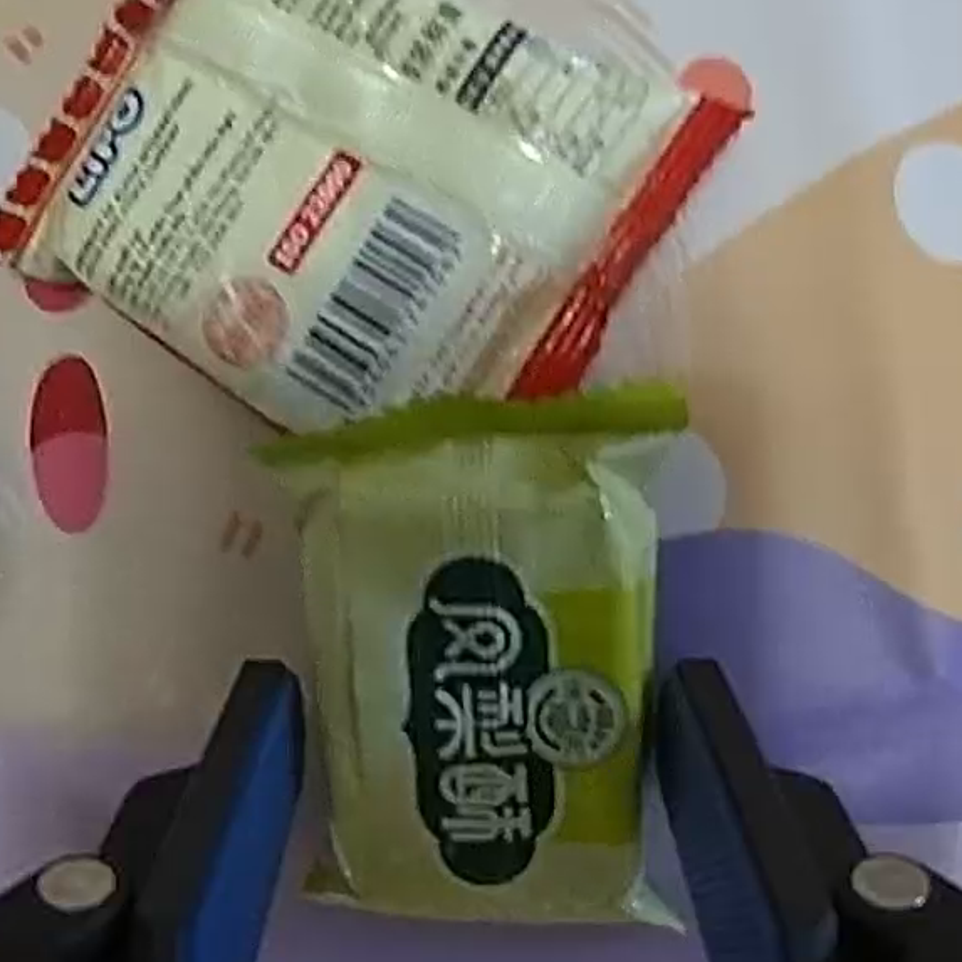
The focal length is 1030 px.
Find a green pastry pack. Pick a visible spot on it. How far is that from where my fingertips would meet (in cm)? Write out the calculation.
Where the fingertips would meet: at (485, 703), depth ≈ 12.9 cm
Green pastry pack: at (477, 541), depth ≈ 10.8 cm
Forward = object depth − fingertip depth = 10.8 − 12.9 = -2.1 cm
Right of the fingertips ≈ -0.1 cm
Down from the fingertips ≈ -2.4 cm
Straight-line distance = √(forward² + right² + down²) = √((-2.1)² + (-0.1)² + (-2.4)²) = 3.2 cm
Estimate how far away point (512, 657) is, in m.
0.108
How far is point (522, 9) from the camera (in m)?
0.138
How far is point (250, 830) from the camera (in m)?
0.093
